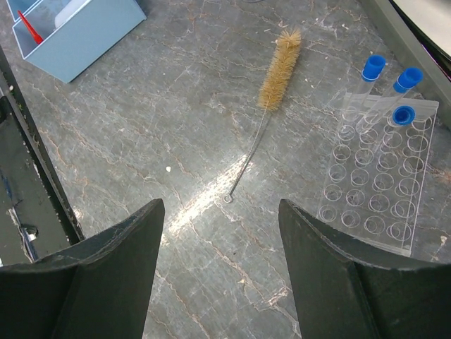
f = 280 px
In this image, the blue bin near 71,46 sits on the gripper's left.
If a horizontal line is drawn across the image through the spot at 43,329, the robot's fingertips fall above it.
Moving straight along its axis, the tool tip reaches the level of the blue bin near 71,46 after 31 cm.
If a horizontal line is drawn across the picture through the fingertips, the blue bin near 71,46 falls above it.
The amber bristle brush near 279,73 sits 21 cm from the gripper's fingertips.
